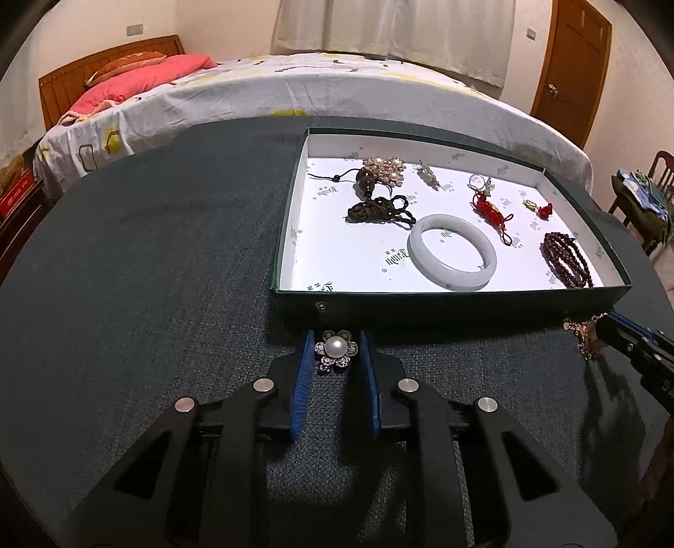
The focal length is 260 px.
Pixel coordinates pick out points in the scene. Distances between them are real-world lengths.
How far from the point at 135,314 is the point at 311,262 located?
0.408 feet

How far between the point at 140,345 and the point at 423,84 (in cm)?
60.0

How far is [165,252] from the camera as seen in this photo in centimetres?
16.5

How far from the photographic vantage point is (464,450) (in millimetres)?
59

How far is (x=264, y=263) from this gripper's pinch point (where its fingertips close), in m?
0.071

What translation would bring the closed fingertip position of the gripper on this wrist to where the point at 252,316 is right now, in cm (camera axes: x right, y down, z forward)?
(-4.7, -1.0, 0.8)

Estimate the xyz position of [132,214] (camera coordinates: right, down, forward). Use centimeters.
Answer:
(-20.5, -5.8, 19.5)

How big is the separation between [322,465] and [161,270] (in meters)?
0.159

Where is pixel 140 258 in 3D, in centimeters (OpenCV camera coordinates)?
(-15.3, -1.1, 16.0)

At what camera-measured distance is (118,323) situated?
123 mm

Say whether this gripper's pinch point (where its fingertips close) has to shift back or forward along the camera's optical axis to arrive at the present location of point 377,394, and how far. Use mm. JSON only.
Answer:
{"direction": "back", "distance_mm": 55}

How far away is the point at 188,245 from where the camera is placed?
171mm

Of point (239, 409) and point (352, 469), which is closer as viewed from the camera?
point (239, 409)

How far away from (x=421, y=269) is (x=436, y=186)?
125 mm

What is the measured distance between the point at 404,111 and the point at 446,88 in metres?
0.116

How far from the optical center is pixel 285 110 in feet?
1.504

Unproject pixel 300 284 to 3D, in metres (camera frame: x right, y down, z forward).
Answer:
(-0.022, 0.007, 0.153)

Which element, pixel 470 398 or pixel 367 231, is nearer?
pixel 470 398

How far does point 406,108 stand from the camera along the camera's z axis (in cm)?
44.0

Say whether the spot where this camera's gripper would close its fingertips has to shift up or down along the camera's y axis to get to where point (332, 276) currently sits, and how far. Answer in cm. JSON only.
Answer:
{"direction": "up", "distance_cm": 3.2}

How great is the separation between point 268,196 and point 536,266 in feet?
0.795

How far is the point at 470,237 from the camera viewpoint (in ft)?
0.617

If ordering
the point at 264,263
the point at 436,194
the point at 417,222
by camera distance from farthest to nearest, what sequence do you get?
the point at 436,194
the point at 417,222
the point at 264,263

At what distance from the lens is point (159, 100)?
43.0cm

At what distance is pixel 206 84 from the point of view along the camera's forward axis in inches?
16.96

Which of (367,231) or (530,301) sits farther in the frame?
(367,231)

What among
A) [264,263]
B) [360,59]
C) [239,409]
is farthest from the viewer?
[360,59]
